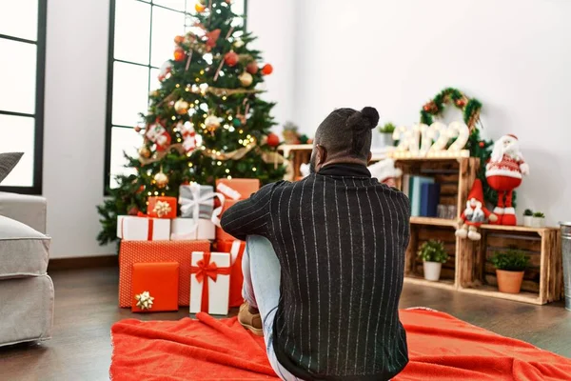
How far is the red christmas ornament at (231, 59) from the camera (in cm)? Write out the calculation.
Opposite edges: (230, 50), (230, 66)
True size ≈ 11.1 cm
Size in the image = 66 − 50 = 16 px
Focal length ≈ 510 px
Distance from the camera = focal length × true size ÷ size in the image = 510 × 11.1 ÷ 16 = 353.8 cm
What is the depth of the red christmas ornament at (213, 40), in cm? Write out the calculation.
Opposite edges: (217, 28), (208, 50)
True size ≈ 16.8 cm
Size in the image = √((217 − 208)² + (50 − 28)²) = 24 px
Distance from the camera = focal length × true size ÷ size in the image = 510 × 16.8 ÷ 24 = 357.0 cm
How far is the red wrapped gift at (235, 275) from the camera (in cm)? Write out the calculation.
Opposite edges: (230, 239), (230, 308)
True size ≈ 38.8 cm
Size in the image = 308 − 239 = 69 px
Distance from the camera = focal length × true size ÷ size in the image = 510 × 38.8 ÷ 69 = 286.8 cm
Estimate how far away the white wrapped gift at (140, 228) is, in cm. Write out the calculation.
Opposite edges: (116, 228), (170, 228)
True size ≈ 31.4 cm
Size in the image = 170 − 116 = 54 px
Distance from the camera = focal length × true size ÷ size in the image = 510 × 31.4 ÷ 54 = 296.6 cm
